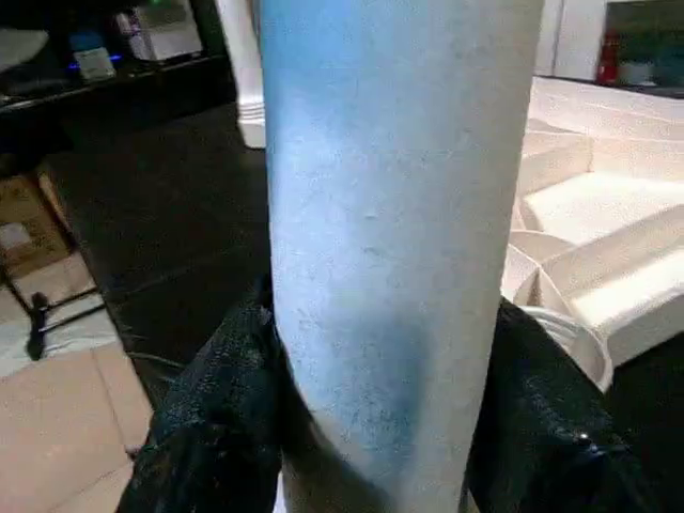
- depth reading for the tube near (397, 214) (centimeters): 6.0
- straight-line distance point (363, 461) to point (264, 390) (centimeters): 2.3
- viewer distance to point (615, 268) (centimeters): 27.4
